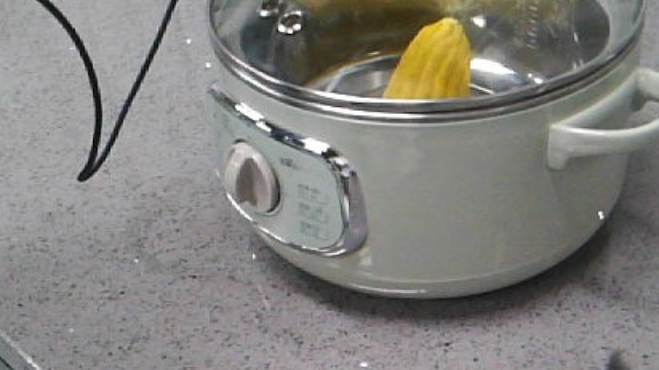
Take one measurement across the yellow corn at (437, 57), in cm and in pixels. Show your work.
Physical span ~ 4.3 cm
Opposite edges: (400, 57), (471, 57)
Apparent span = 471 - 400 = 71 px
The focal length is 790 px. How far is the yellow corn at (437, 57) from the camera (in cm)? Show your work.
Depth = focal length * physical span / apparent span = 790 * 4.3 / 71 = 47.8 cm
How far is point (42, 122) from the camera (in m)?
0.617
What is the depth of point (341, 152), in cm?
36.9
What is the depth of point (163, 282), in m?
0.475
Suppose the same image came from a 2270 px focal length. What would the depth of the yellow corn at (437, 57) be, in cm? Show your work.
Depth = focal length * physical span / apparent span = 2270 * 4.3 / 71 = 137.5 cm
